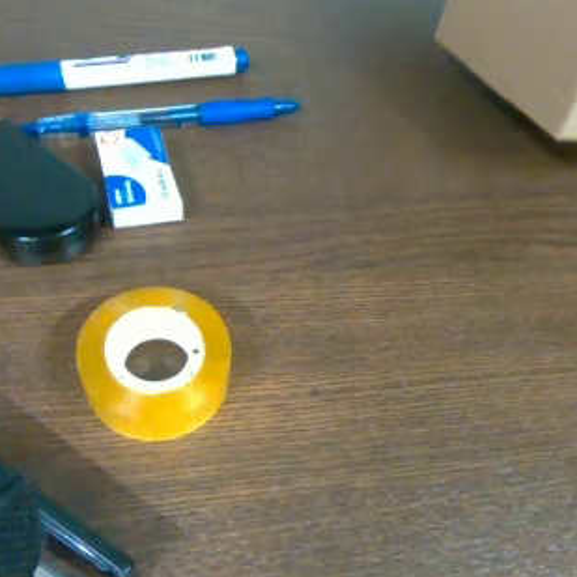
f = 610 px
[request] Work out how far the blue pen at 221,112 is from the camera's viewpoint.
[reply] 31.9 centimetres.
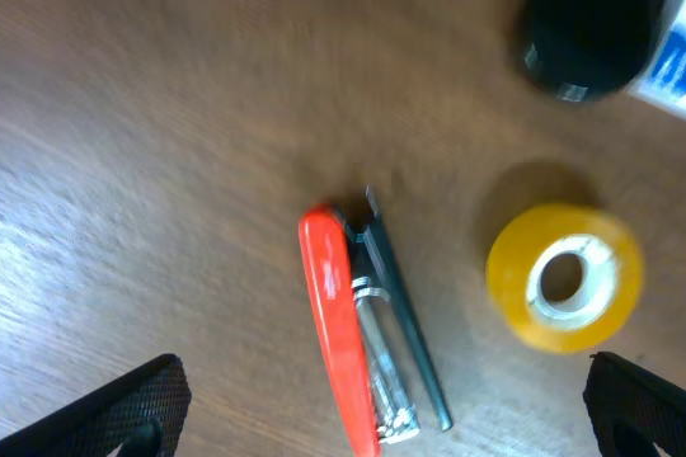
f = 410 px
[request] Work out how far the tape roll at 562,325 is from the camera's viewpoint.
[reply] 15.6 centimetres.
